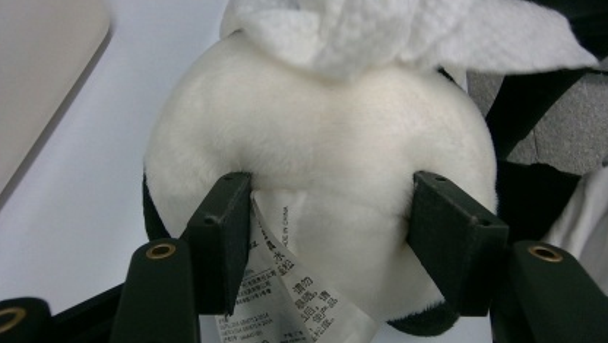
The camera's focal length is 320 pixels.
i need the depth for the plush panda at pixel x=322, y=155
Roughly is fine. Write numbers in words. -> four inches
How much more distant from the viewpoint is the spot at pixel x=165, y=66 than the spot at pixel x=230, y=203? Roughly is fine. Write numbers in words. -> seven inches
which one closer to camera, the spot at pixel x=554, y=159 or the spot at pixel x=124, y=276? -> the spot at pixel x=124, y=276
Now determine: the spot at pixel x=6, y=118 or the spot at pixel x=369, y=189, which is farther from the camera? -> the spot at pixel x=6, y=118
How far is the spot at pixel x=591, y=260 from the plush panda at pixel x=322, y=155? Roughly is fine. Write numbers in words. -> ten inches
